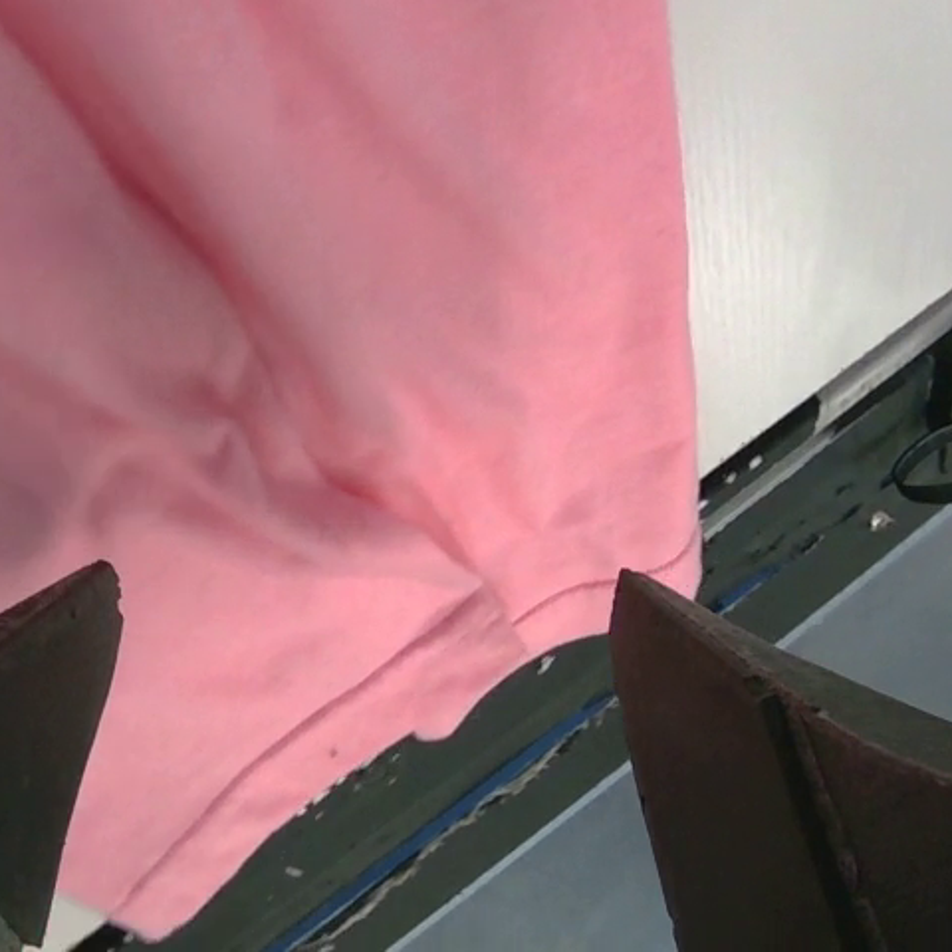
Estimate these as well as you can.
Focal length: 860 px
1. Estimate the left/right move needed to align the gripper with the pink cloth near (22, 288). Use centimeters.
5.2 to the left
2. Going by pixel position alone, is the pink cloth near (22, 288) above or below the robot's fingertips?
above
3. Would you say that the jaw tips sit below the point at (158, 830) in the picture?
no
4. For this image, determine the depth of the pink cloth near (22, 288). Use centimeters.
13.1
